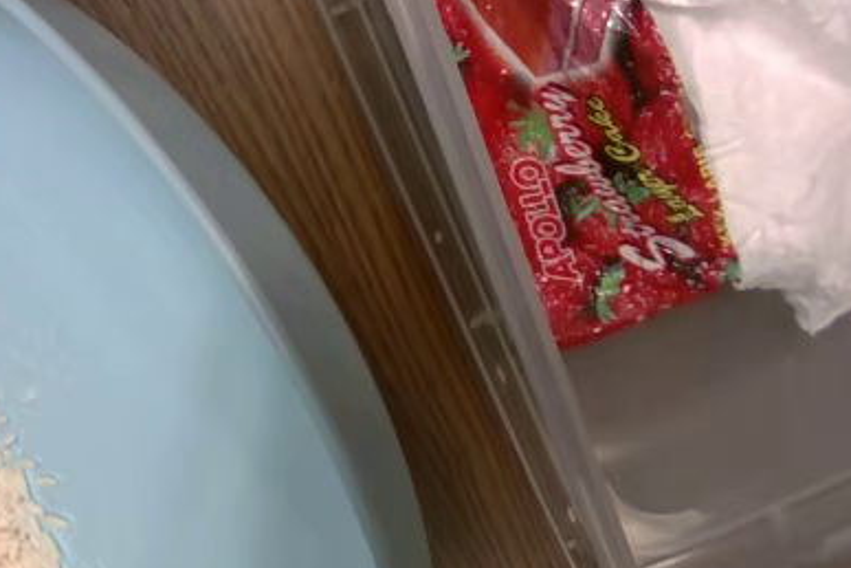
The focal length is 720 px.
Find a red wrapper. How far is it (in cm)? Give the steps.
Position in the image: (572, 84)
Opposite edges: (493, 164), (685, 95)
Apparent span = sqrt((685 - 493)^2 + (164 - 95)^2) = 204 px
Real span: about 4.6 cm
Depth = focal length * real span / apparent span = 720 * 4.6 / 204 = 16.2 cm
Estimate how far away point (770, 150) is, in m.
0.170
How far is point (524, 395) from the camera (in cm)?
20.8
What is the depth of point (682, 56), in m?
0.155
